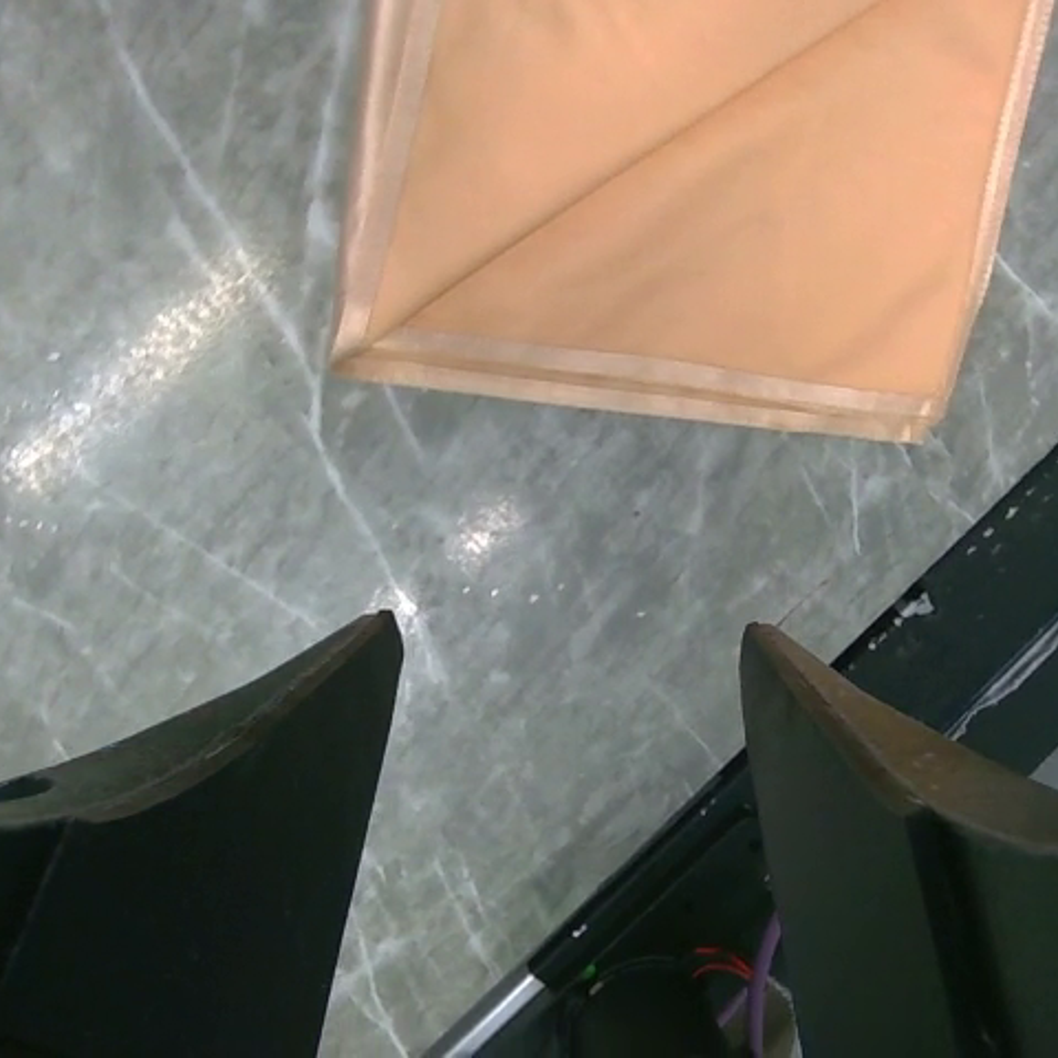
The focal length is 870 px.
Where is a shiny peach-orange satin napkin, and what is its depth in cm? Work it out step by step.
Location: (719, 210)
Edges: (353, 160), (998, 222)
Span in pixels = sqrt((998 - 353)^2 + (222 - 160)^2) = 648 px
True span: about 24.5 cm
Distance = focal length * true span / span in pixels = 870 * 24.5 / 648 = 32.9 cm
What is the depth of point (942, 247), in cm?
33.6
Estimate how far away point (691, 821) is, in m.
0.375
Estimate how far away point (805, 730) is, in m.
0.101
